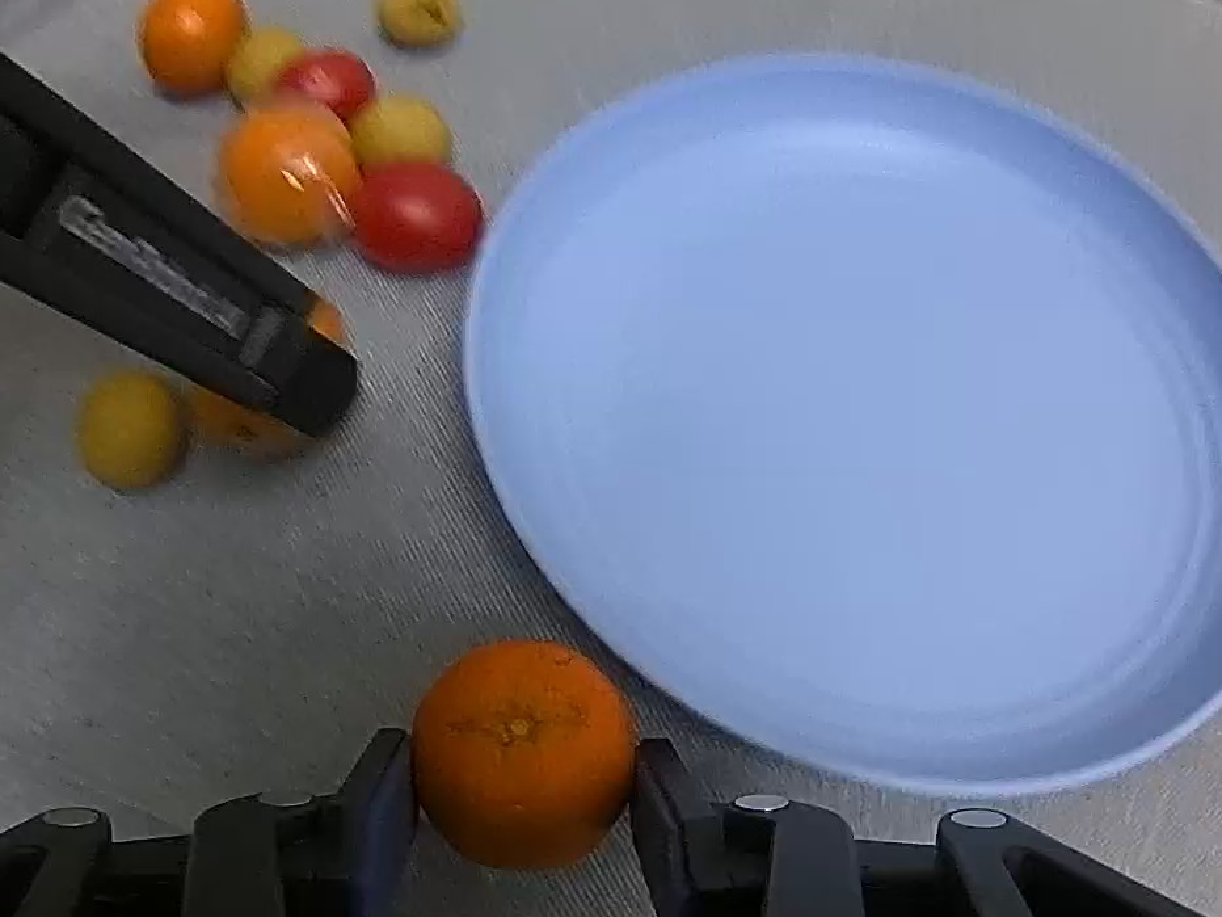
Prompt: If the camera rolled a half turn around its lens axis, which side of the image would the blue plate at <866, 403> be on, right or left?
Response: left

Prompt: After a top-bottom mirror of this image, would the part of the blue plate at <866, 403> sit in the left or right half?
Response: right

